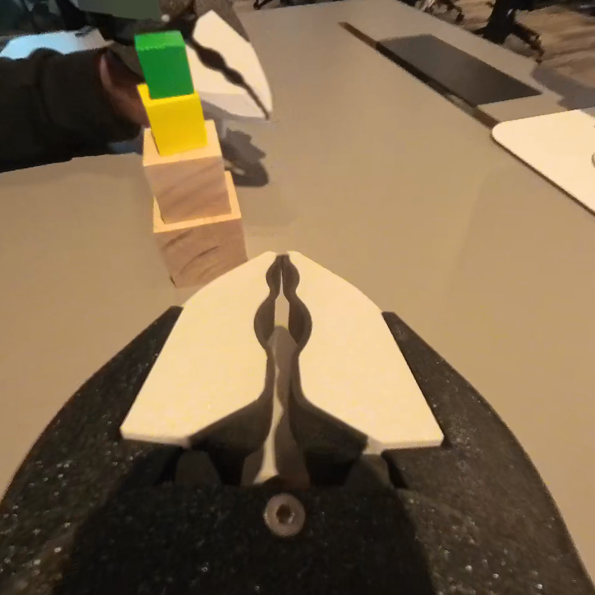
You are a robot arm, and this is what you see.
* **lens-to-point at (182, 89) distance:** 15.0 centimeters
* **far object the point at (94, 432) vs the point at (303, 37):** The point at (303, 37)
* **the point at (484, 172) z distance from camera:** 30.4 centimeters
